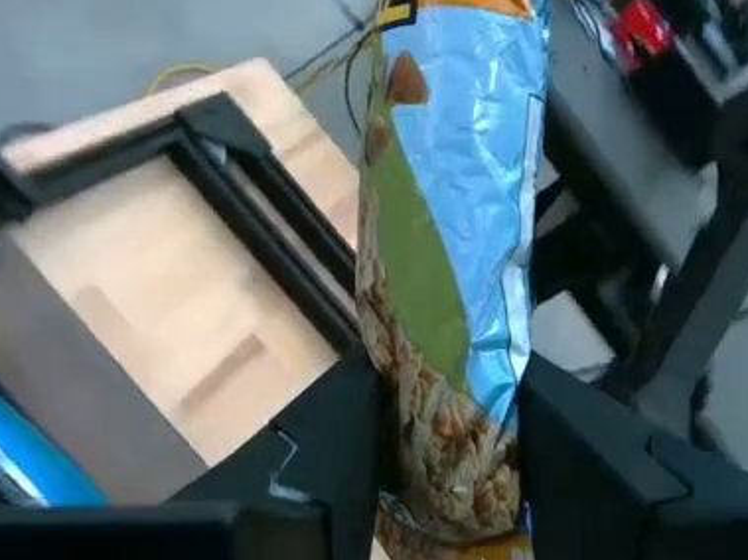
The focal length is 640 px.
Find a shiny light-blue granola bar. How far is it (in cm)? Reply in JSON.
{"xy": [458, 217], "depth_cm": 8.7}
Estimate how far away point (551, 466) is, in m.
0.080
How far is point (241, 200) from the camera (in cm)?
47.7
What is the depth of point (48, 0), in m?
1.622
